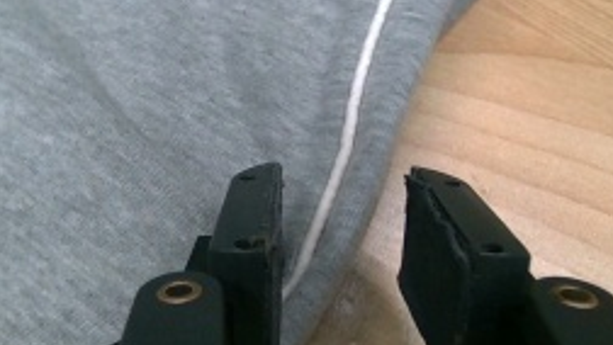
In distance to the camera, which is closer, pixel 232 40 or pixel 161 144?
pixel 161 144

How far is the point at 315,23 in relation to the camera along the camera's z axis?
140 millimetres

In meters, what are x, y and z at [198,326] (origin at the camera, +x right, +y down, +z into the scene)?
(-0.013, 0.019, 0.063)

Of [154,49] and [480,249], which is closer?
[480,249]

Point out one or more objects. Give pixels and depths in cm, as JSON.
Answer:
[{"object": "grey cloth", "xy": [27, 86], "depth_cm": 12.4}]

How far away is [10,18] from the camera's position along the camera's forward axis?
5.44 inches

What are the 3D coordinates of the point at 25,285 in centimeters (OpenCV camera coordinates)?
(-5.2, 2.1, 9.7)

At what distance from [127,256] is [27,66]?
6.0cm

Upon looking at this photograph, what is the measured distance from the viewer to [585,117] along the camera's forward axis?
0.140m

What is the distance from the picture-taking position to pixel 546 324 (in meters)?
0.065

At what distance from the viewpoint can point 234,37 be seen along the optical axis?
0.136 meters

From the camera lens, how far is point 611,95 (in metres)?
0.144

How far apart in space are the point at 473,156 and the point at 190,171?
70mm

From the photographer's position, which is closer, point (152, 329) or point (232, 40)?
point (152, 329)

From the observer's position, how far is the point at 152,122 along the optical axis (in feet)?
0.389

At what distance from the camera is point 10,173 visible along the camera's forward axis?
10.9 cm

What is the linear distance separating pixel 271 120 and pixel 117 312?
5.1cm

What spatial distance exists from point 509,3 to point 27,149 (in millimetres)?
135
